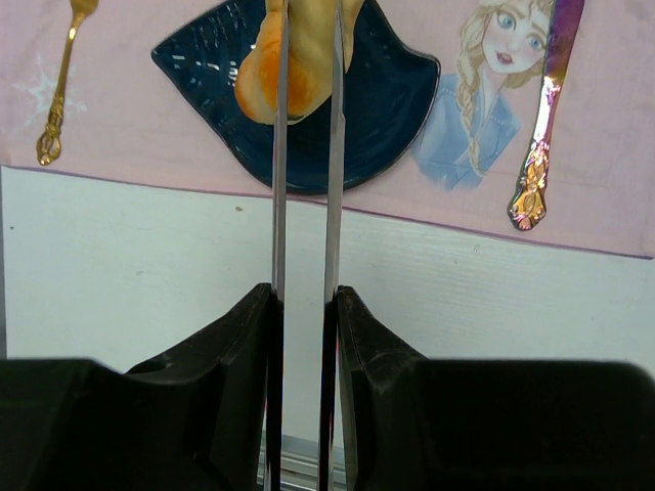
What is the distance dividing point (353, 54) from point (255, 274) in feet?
0.64

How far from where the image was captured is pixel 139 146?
0.36 metres

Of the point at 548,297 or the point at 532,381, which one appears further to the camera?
the point at 548,297

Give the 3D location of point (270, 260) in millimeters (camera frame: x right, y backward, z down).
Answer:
(-43, -353, 10)

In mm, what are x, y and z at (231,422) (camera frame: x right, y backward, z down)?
(-17, -78, 34)

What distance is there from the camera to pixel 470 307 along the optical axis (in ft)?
1.08

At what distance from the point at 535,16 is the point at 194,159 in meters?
0.28

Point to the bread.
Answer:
[258,87]

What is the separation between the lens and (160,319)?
385 mm

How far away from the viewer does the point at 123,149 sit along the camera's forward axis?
36.0cm

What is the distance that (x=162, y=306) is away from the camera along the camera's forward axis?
1.252 ft

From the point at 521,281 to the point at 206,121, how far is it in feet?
0.92

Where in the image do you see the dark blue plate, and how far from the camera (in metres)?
(394, 102), 0.292 metres

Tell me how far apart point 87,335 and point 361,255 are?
29.0 centimetres

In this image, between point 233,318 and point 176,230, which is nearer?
point 233,318

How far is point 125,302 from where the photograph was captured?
1.273ft

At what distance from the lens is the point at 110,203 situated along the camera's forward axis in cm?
37.2

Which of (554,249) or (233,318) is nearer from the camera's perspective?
(233,318)

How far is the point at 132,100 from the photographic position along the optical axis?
1.147ft
